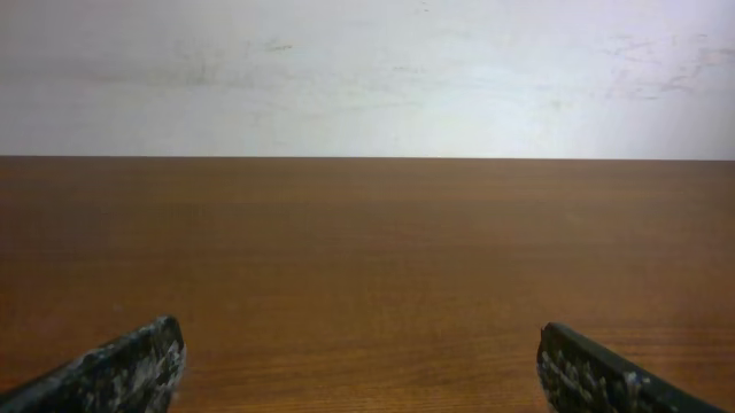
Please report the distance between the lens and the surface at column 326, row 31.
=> The camera is 21 in from the surface at column 326, row 31.
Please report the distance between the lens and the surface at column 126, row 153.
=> The camera is 23 in from the surface at column 126, row 153.
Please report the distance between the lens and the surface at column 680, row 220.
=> The camera is 20 in from the surface at column 680, row 220.
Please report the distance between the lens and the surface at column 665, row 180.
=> The camera is 24 in from the surface at column 665, row 180.
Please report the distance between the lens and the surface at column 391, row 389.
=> The camera is 11 in from the surface at column 391, row 389.
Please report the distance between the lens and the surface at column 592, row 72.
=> The camera is 24 in from the surface at column 592, row 72.
